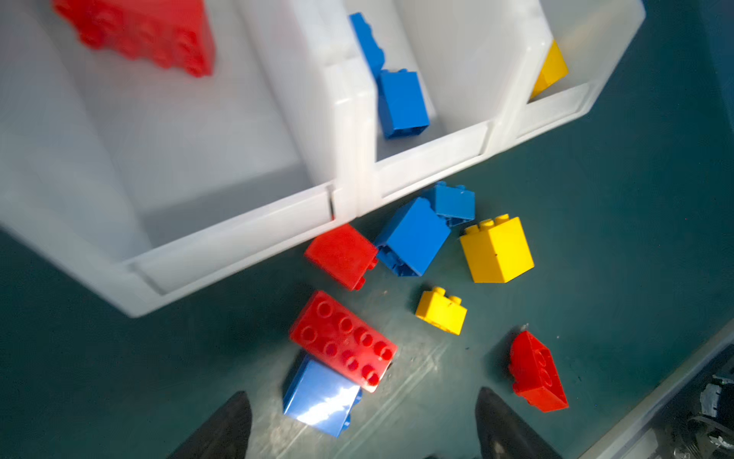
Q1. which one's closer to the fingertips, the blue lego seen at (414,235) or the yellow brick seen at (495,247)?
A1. blue lego

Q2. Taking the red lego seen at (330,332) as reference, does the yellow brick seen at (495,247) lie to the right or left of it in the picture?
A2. right

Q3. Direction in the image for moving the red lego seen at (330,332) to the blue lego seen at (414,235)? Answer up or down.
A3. up

